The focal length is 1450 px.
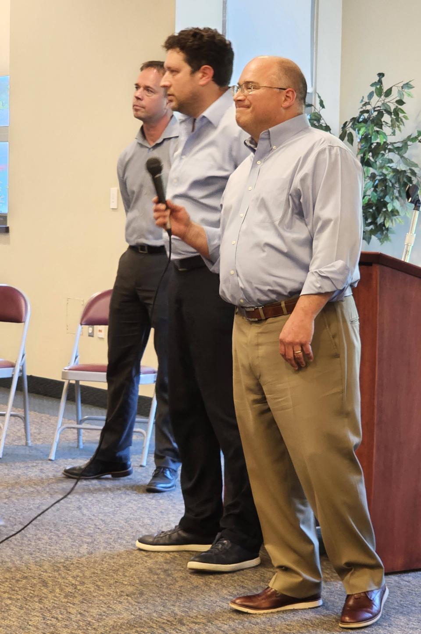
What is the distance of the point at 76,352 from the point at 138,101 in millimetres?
2092

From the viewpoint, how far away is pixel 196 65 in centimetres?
483

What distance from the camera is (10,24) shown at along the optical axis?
441 inches

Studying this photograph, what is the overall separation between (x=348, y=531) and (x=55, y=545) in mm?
1637

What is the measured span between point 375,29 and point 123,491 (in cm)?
582

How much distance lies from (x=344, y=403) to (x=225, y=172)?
4.10ft

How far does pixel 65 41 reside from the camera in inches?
412

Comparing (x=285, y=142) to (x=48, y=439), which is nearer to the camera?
(x=285, y=142)

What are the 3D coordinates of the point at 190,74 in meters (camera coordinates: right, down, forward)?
(-0.07, -0.81, 4.83)

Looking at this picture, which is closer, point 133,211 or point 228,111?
point 228,111

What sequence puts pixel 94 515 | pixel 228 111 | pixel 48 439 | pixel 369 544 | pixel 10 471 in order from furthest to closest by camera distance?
pixel 48 439
pixel 10 471
pixel 94 515
pixel 228 111
pixel 369 544

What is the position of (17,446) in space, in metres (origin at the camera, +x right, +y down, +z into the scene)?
(-1.10, 0.74, 8.26)

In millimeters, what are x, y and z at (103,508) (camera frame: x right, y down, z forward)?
(-447, 801, 6078)

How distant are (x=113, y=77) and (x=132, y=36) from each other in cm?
38

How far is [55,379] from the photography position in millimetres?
11041

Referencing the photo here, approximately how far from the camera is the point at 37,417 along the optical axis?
32.1 feet

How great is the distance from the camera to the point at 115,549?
515 cm

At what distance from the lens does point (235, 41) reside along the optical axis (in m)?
9.68

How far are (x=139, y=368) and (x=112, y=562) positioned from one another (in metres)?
2.08

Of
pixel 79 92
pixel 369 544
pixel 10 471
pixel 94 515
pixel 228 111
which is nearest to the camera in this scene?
pixel 369 544

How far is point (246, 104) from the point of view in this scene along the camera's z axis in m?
3.99

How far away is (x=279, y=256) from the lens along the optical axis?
390 centimetres

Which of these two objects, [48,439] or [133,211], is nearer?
[133,211]
